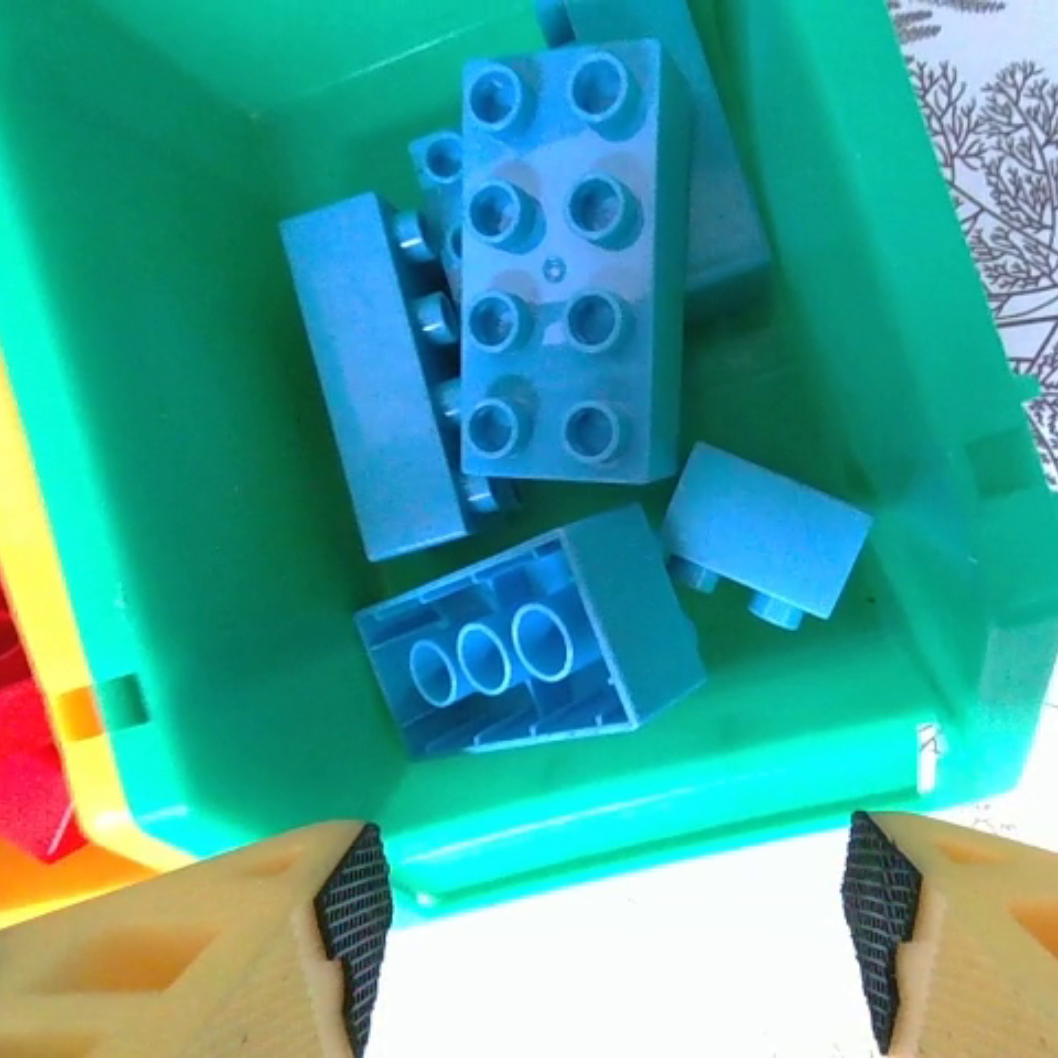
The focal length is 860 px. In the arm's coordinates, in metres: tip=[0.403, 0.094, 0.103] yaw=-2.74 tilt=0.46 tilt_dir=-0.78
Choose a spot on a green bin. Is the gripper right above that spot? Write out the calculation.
Green bin: pixel (93, 444)
Going straight down, the gripper lands at: (667, 739)
Offset right in the image ≈ -0.071 m
Offset up in the image ≈ 0.048 m
Image right, in the arm's axes = (cos(yaw), sin(yaw)) = (cos(-2.74), sin(-2.74)) = (-0.920, -0.391)
Image up, in the arm's axes = (-sin(yaw), cos(yaw)) = (0.391, -0.920)
Move = offset right · image right + offset up · image up = -0.071 · (-0.920, -0.391) + 0.048 · (0.391, -0.920) = (0.084, -0.016) m
Goal = tip + move = (0.403, 0.094) + (0.084, -0.016) = (0.487, 0.078) m
Length of the move = √(0.084² + (-0.016)²) = 0.086 m
Lined up (within 0.02 m)? 0.086 ≥ 0.02, so no
